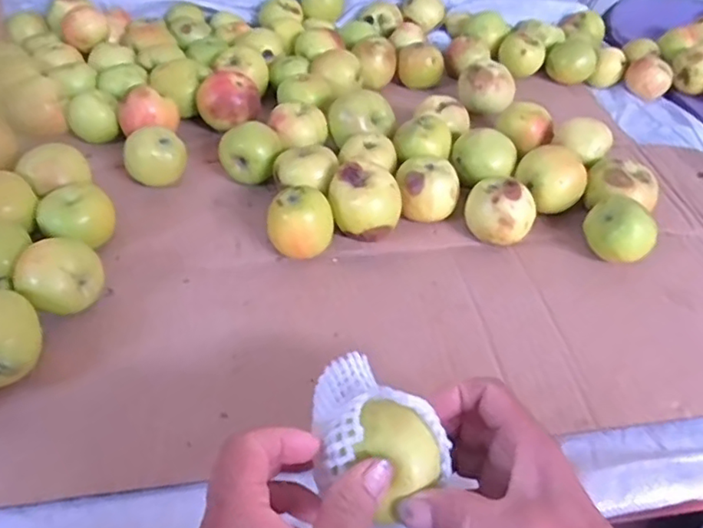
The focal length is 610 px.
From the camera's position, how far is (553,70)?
846mm

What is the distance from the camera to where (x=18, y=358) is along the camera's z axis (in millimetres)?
428

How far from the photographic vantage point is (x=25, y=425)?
0.431 metres

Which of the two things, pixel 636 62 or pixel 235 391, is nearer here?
pixel 235 391

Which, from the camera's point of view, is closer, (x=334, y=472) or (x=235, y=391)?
(x=334, y=472)

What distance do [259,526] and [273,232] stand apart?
32.2cm

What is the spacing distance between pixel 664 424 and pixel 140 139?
52.4 centimetres

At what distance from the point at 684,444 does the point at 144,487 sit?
0.379 metres

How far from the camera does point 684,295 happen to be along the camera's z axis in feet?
1.814

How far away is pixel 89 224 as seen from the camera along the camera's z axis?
1.766 feet

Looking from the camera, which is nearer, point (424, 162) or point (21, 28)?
point (424, 162)

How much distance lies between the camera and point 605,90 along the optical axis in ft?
2.780

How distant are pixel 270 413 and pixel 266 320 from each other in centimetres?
9.0

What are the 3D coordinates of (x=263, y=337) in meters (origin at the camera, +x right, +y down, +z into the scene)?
(-0.071, 0.059, 0.496)

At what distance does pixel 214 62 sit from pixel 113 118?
0.486 feet

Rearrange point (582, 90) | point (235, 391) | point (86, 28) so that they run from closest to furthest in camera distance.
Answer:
1. point (235, 391)
2. point (86, 28)
3. point (582, 90)

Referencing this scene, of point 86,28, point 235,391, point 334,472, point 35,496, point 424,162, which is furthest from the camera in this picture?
point 86,28

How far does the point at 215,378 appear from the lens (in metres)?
0.467

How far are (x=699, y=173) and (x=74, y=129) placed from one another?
70.6cm

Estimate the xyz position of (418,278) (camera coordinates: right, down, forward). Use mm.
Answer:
(62, 14, 561)

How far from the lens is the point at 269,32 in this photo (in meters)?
0.790

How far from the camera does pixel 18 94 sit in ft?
2.075

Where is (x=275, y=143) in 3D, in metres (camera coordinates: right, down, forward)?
(-0.077, -0.123, 0.620)
